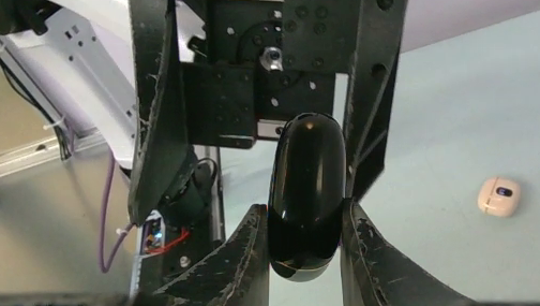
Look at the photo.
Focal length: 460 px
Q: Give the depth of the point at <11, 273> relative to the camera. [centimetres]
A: 73.2 cm
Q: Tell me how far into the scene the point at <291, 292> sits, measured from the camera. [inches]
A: 22.0 in
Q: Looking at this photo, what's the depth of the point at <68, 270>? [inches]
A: 27.5 in
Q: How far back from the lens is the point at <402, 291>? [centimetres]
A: 7.6 cm
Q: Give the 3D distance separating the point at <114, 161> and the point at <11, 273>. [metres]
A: 0.232 m
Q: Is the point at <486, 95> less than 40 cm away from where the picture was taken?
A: no
